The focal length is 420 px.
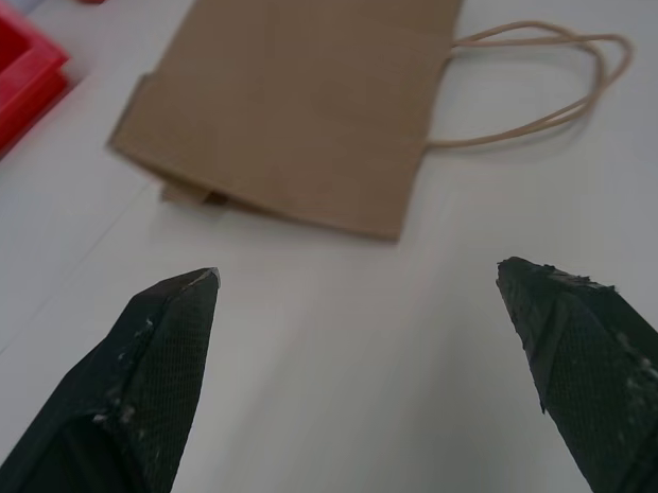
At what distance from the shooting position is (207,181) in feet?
0.746

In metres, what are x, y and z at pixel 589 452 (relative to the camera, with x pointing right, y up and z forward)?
(0.044, -0.035, 0.069)

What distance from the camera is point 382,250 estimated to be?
213 millimetres

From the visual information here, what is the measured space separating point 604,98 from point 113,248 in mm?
310

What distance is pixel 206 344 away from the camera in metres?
0.092

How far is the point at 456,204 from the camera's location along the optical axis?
0.212 meters

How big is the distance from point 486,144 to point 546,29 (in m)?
0.094

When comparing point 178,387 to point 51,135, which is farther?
point 51,135

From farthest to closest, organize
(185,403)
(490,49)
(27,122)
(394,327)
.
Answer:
(27,122) → (490,49) → (394,327) → (185,403)

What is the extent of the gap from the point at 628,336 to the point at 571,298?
11 mm

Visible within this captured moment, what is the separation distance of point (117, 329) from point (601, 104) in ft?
0.796

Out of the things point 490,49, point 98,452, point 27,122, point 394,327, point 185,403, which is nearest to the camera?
point 98,452

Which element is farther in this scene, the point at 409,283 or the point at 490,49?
the point at 490,49

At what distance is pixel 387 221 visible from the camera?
22.3 centimetres

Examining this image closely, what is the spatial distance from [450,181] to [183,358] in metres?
0.177

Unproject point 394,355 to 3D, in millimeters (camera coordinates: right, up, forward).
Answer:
(29, -48, 182)

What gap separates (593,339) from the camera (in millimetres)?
66

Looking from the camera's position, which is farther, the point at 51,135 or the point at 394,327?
the point at 51,135

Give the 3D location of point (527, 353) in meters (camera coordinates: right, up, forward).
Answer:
(0.042, -0.023, 0.088)

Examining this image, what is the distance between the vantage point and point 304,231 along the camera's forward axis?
0.232 metres

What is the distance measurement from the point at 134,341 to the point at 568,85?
24.9 cm

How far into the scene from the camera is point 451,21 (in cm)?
27.1

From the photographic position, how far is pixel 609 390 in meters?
0.063
